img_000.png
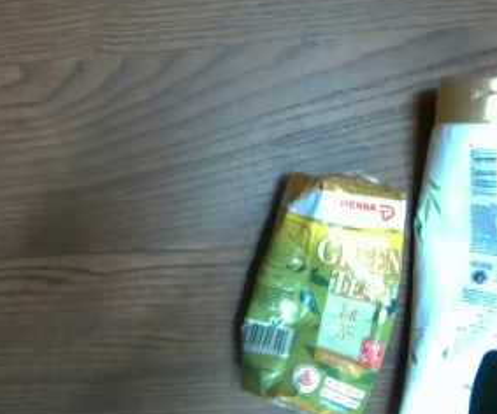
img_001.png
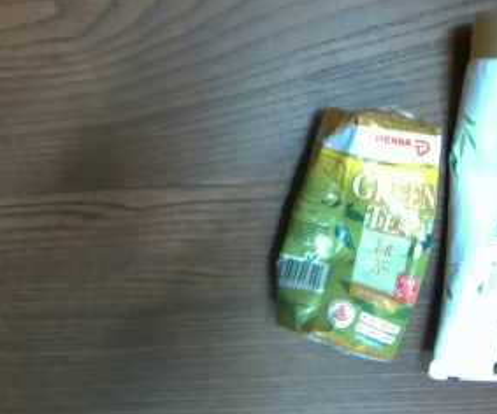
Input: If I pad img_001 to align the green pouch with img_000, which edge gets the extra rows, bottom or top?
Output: top
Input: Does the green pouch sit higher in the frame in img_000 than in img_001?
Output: no
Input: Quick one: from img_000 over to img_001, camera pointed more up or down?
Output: down
